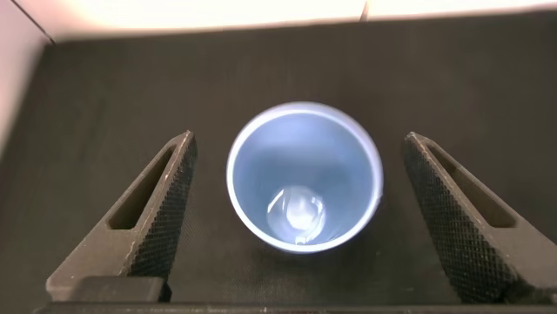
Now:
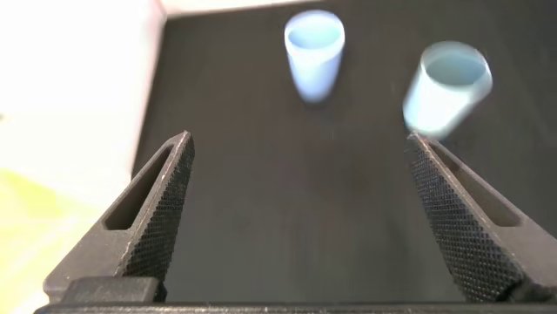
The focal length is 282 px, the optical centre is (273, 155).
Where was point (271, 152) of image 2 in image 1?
out of view
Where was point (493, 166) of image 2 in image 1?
out of view
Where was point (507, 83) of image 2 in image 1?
out of view
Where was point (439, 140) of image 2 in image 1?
out of view
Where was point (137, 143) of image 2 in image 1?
out of view
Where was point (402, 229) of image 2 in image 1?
out of view
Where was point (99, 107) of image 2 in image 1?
out of view
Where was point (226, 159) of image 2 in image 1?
out of view
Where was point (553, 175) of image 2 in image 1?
out of view
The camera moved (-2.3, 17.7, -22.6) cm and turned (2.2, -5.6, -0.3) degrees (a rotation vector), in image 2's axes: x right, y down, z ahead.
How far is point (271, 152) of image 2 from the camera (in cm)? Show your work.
In image 1: out of view, so can't triangulate
Estimated depth ≈ 41.6 cm
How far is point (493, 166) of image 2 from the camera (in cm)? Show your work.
In image 1: out of view, so can't triangulate
Estimated depth ≈ 35.8 cm
